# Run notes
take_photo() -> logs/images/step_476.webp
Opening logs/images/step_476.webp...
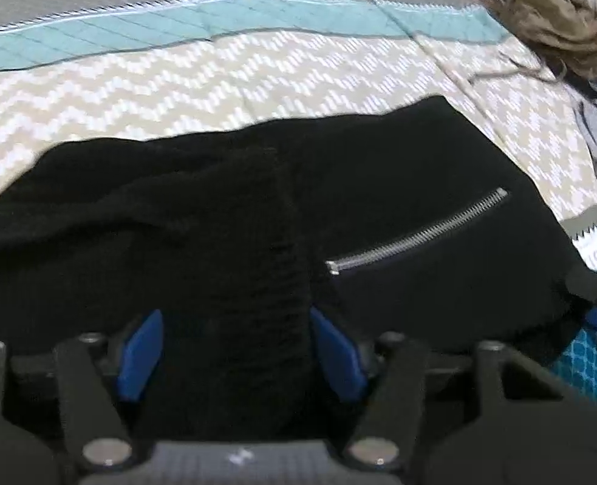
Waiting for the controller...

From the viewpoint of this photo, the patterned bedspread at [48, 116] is 11.4 in away.
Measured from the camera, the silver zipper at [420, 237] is 9.9 in away.
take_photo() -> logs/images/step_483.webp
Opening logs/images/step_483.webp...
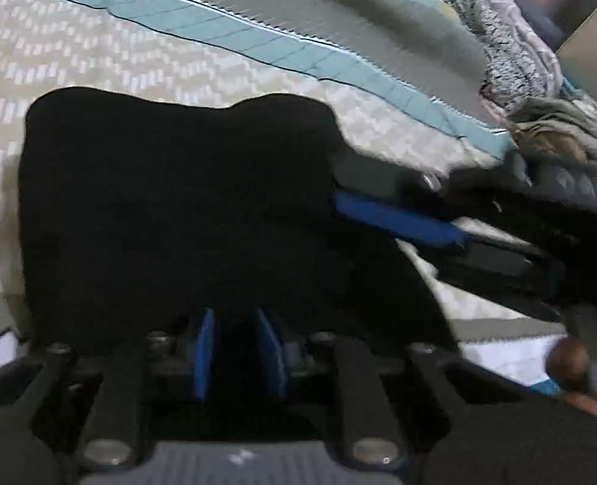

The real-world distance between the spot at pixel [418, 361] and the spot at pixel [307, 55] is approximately 17.3 in.
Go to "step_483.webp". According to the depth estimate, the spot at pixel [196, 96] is 12.5 in from the camera.
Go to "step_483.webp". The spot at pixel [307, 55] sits 18.3 in from the camera.
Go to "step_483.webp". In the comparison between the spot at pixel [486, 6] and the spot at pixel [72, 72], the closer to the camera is the spot at pixel [72, 72].
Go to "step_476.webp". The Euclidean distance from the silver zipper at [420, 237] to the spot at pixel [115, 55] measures 11.7 in.
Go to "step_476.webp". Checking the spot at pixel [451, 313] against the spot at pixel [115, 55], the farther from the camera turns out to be the spot at pixel [115, 55].
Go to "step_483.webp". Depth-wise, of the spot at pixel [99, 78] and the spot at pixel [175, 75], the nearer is the spot at pixel [99, 78].
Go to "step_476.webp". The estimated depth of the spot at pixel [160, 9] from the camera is 15.9 in.
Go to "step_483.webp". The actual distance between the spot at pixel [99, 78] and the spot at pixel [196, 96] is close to 3.0 in.
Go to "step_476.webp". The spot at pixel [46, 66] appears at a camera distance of 12.7 in.
